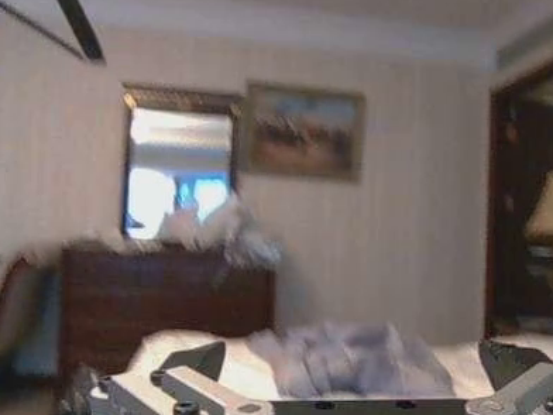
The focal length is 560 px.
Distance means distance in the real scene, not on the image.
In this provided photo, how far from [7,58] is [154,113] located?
0.92m

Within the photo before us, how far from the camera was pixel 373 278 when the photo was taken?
3.77 metres

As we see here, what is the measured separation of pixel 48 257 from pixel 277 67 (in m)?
1.87

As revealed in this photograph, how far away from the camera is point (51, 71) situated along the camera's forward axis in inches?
140.75

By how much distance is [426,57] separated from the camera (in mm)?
3940

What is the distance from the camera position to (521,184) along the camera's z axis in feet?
12.24

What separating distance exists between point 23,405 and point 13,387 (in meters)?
0.40

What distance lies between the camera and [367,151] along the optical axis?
12.574ft

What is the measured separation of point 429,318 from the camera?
12.487 feet

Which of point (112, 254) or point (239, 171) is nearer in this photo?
point (112, 254)

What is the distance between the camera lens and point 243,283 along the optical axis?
315.8 centimetres

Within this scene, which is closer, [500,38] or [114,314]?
[114,314]

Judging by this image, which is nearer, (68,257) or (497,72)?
(68,257)

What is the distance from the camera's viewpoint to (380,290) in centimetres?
377.6

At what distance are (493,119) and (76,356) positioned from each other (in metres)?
3.10

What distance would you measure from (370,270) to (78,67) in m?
2.29

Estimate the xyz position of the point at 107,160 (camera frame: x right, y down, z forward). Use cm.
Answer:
(-104.7, -29.4, 359.0)

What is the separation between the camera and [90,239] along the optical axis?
3304 millimetres

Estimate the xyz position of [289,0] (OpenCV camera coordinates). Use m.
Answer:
(0.092, -1.327, 3.613)

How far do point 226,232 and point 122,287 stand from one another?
63.3cm

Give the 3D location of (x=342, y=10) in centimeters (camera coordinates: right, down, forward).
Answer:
(44.1, -130.9, 370.9)
